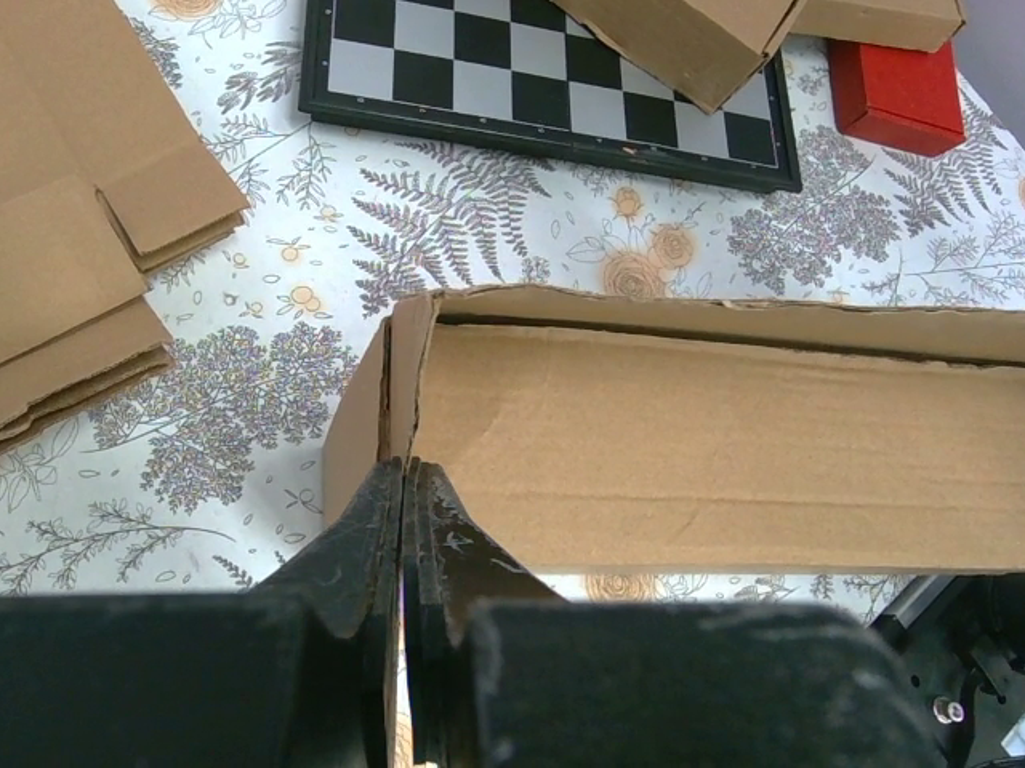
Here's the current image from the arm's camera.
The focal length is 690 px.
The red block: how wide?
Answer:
approximately 0.089 m
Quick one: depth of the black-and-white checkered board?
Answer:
approximately 0.401 m
